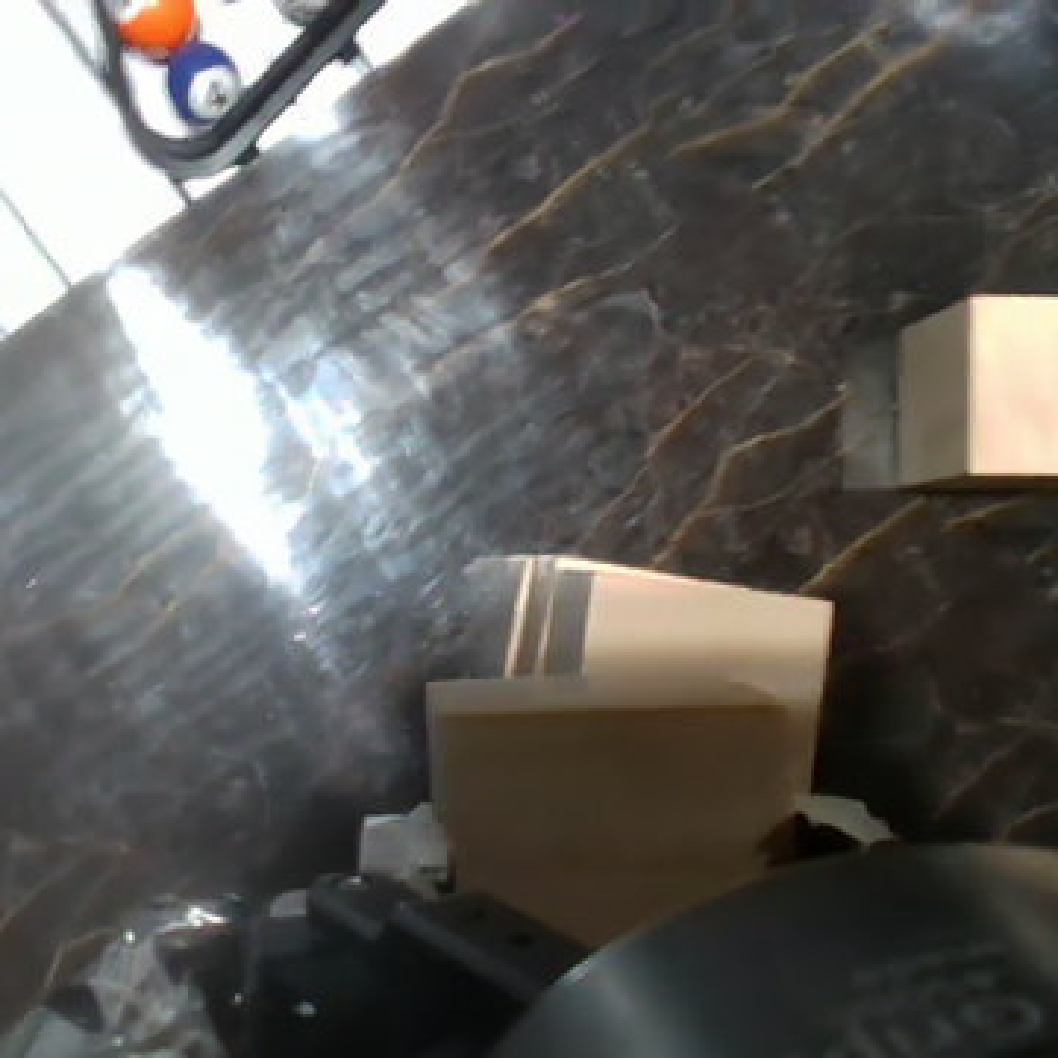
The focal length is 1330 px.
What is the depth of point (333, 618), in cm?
41.7
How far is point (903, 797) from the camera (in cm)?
42.1
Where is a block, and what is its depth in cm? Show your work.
Position in the image: (1015, 365)
Endpoints: (1021, 298), (1021, 483)
Size in the image = 483 − 298 = 185 px
Actual size ≈ 5.2 cm
Distance from the camera = focal length × actual size ÷ size in the image = 1330 × 5.2 ÷ 185 = 37.4 cm
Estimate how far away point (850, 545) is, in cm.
42.2
